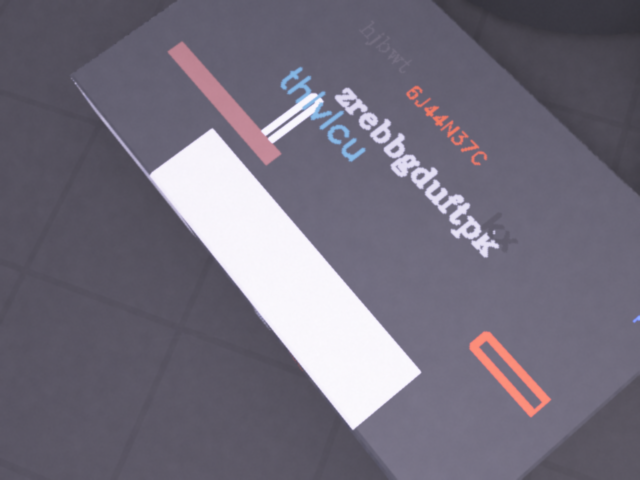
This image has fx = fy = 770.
The spot at (626,371) appears at a camera distance of eighteen centimetres.
The camera sees the spot at (613,149) at a depth of twenty-two centimetres.
In this photo, of the spot at (485,475) and the spot at (355,35), the one closer to the camera is the spot at (485,475).
Of the spot at (34,309) and the spot at (551,414), the one farther from the camera is the spot at (34,309).
The z-distance from the camera to the spot at (177,118) is twenty-one centimetres.
